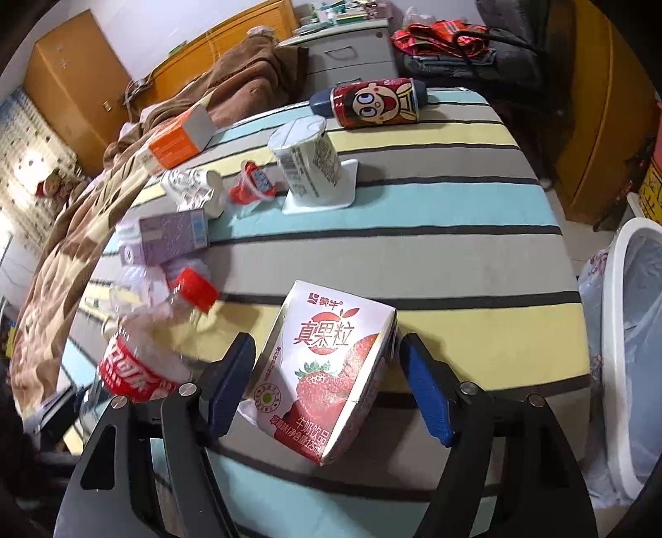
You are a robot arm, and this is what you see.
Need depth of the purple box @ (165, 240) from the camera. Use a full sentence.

The camera is separated from the purple box @ (165, 240) by 162 mm.

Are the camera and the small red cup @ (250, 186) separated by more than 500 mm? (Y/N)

N

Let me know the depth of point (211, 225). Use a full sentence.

From where the picture was taken, point (211, 225) is about 224 mm away.

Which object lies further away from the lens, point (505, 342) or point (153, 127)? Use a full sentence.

As for point (505, 342) and point (153, 127), the farther away is point (153, 127).

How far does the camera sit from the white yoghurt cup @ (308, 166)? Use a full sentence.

The distance between the lens and the white yoghurt cup @ (308, 166) is 158 mm.

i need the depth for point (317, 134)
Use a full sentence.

Point (317, 134) is at a depth of 148 mm.

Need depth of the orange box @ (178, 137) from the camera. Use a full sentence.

The orange box @ (178, 137) appears at a camera distance of 309 mm.

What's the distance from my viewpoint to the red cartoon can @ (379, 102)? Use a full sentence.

The camera's distance to the red cartoon can @ (379, 102) comes out to 197 mm.

